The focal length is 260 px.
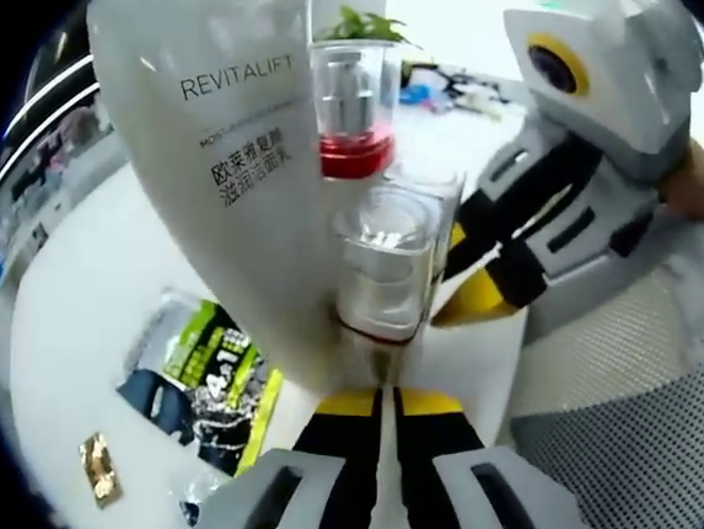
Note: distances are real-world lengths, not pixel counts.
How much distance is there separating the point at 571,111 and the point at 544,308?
17.3 cm

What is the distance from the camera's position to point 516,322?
0.171m

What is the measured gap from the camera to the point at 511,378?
0.463 feet

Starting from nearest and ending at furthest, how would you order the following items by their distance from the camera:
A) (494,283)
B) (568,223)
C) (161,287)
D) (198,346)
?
(568,223)
(494,283)
(198,346)
(161,287)

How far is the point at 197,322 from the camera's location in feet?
0.598

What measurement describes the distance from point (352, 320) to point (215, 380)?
132 millimetres

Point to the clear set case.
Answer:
(386, 268)

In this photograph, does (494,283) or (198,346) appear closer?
(494,283)

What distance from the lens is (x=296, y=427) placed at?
132 millimetres

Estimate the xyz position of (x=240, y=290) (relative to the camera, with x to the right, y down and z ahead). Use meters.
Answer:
(-0.028, 0.006, 0.060)

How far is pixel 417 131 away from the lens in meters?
0.494

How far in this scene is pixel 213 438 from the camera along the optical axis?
4.77 inches

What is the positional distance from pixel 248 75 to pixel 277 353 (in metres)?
0.085

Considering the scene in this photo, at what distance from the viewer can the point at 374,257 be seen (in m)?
0.062

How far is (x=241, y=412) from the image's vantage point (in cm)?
13.5

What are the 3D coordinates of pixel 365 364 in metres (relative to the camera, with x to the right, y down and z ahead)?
(0.005, 0.040, 0.098)

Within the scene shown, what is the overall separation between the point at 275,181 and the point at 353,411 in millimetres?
79

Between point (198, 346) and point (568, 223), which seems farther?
point (198, 346)
